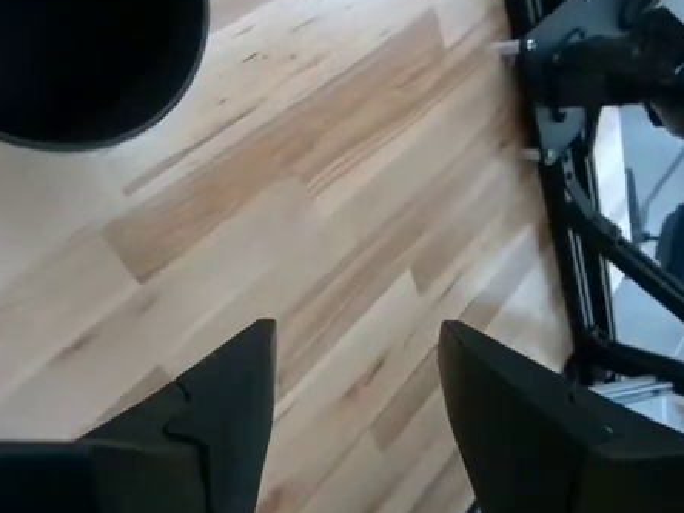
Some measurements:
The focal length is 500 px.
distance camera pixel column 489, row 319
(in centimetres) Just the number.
51.3
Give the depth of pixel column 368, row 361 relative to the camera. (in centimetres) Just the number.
40.2
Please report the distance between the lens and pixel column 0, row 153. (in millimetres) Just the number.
213
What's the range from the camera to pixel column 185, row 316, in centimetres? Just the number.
28.8
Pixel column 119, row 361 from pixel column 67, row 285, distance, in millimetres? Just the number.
52
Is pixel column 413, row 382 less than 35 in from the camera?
Yes.
